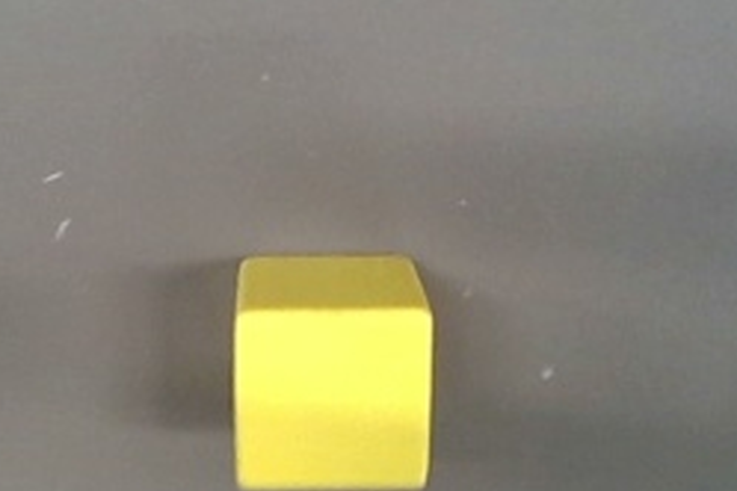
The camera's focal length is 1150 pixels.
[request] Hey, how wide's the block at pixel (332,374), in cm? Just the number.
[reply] 5.0
